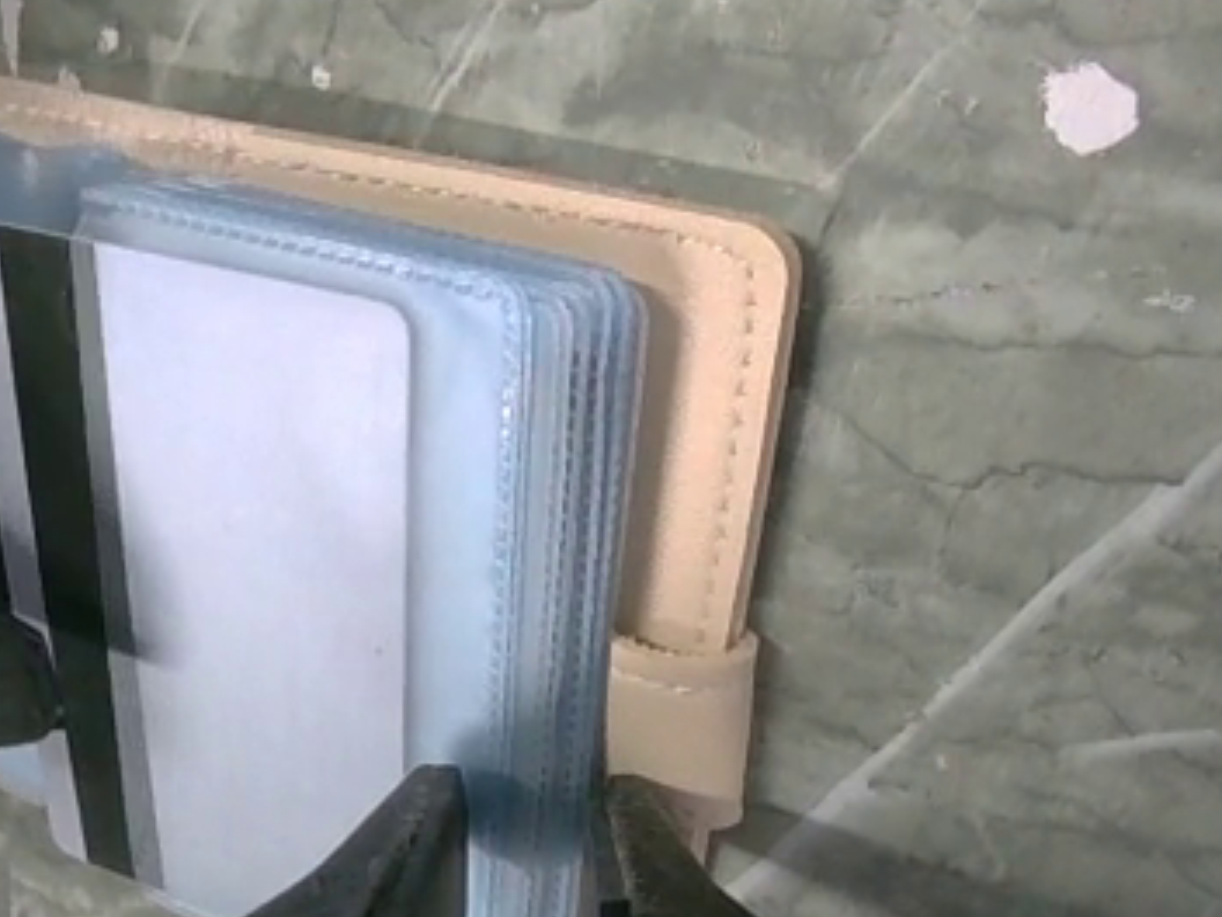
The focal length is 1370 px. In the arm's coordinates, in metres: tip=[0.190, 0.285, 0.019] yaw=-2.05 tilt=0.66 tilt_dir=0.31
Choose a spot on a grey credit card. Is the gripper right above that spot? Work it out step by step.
Grey credit card: at (255, 578)
Going straight down, the gripper lands at: (549, 787)
Error right in the picture ≈ -0.031 m
Error up in the picture ≈ 0.021 m
Picture right, in the arm's axes = (cos(yaw), sin(yaw)) = (cos(-2.05), sin(-2.05)) = (-0.461, -0.887)
Picture up, in the arm's axes = (-sin(yaw), cos(yaw)) = (0.887, -0.461)
Move = error right · picture right + error up · picture up = -0.031 · (-0.461, -0.887) + 0.021 · (0.887, -0.461) = (0.033, 0.018) m
Goal = tip + move = (0.190, 0.285) + (0.033, 0.018) = (0.223, 0.303) m
Distance to move = √(0.033² + 0.018²) = 0.038 m
Lined up (within 0.02 m)? 0.038 ≥ 0.02, so no
